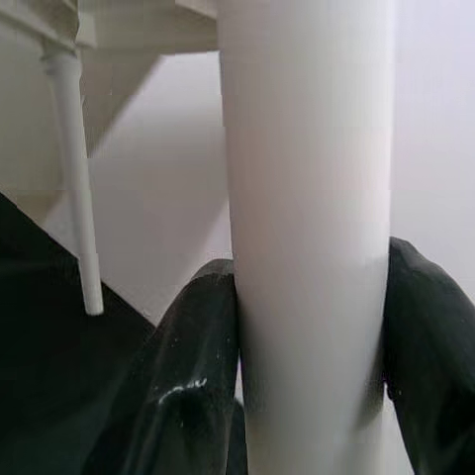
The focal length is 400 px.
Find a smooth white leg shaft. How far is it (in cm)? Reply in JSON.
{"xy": [308, 63], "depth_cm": 6.4}
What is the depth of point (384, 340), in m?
0.08
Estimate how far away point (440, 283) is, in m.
0.07
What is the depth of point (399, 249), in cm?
8.1
